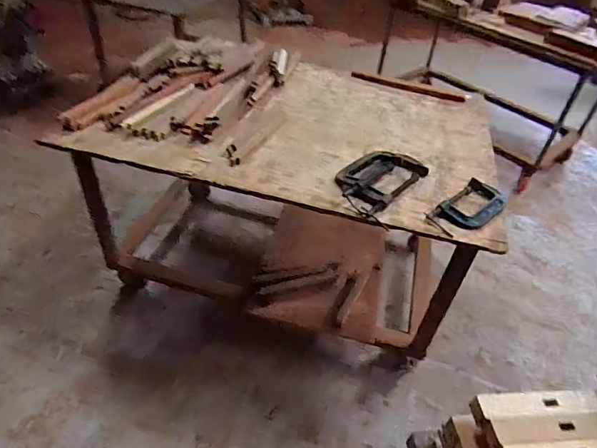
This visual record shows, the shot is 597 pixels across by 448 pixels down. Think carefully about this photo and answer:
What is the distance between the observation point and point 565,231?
2.27 m

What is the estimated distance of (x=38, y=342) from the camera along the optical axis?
151.3 cm

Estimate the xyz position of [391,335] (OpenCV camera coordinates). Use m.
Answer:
(0.315, 0.376, 1.410)

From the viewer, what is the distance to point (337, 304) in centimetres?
149.2

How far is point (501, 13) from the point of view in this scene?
2443mm

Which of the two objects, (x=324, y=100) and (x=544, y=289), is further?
(x=544, y=289)

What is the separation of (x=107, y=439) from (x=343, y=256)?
0.99 m

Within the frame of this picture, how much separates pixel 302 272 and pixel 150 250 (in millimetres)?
681

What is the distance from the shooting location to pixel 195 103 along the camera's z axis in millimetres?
1286

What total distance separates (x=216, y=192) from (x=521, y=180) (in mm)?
1709

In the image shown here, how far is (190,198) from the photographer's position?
218.2 centimetres

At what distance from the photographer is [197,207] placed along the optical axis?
218.9 centimetres

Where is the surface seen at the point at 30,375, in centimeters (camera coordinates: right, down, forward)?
(-92.6, 52.3, 144.2)

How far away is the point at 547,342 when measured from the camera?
68.17 inches

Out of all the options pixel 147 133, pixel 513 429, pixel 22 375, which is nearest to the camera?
pixel 513 429

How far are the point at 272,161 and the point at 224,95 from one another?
340mm

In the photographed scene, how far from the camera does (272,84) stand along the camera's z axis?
1467 mm

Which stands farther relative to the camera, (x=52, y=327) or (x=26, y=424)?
(x=52, y=327)

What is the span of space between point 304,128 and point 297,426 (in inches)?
37.60

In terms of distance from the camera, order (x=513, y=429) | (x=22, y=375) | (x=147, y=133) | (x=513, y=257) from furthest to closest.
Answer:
(x=513, y=257), (x=22, y=375), (x=147, y=133), (x=513, y=429)

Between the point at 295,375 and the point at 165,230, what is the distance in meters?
0.85

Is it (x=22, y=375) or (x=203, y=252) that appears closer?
(x=22, y=375)

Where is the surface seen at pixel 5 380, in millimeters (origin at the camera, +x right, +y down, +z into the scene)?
(-1000, 534, 1424)
